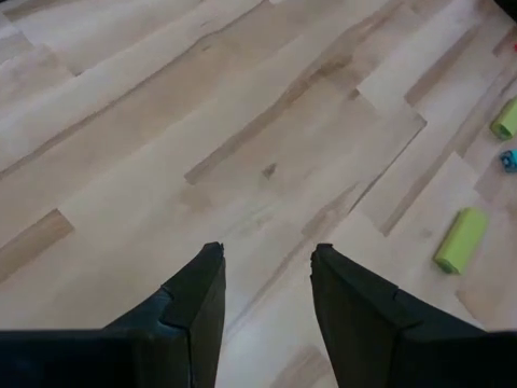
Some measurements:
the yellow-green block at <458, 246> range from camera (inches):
13.8
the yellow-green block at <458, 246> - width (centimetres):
3.1
